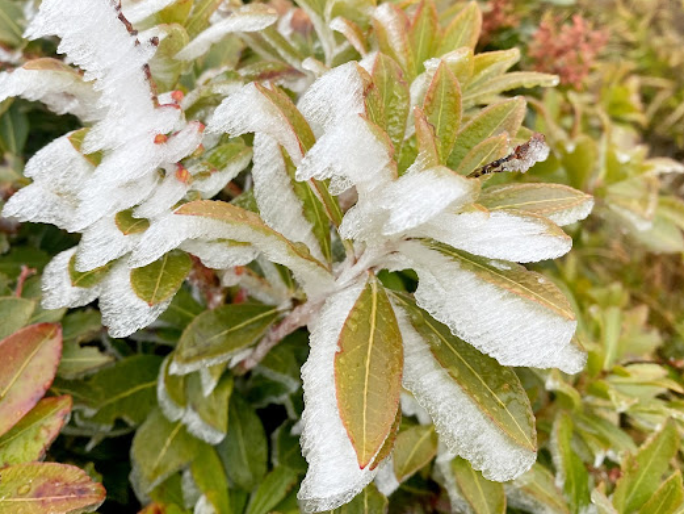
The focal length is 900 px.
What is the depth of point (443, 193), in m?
0.26
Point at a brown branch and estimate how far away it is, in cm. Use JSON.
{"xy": [281, 333], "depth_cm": 35.3}
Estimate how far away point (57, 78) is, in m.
0.31
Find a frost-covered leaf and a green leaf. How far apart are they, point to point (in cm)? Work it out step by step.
Frost-covered leaf: pixel (229, 230), depth ≈ 28.6 cm
Green leaf: pixel (369, 372), depth ≈ 28.0 cm
Difference in the image plane ≈ 6.2 cm
Depth difference = 28.6 - 28.0 = 0.6 cm
Total distance = √(difference in the image plane² + depth difference²) = √(6.2² + 0.6²) = 6.2 cm
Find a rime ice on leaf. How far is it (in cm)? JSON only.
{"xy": [324, 417], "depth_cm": 27.5}
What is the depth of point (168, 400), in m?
0.37
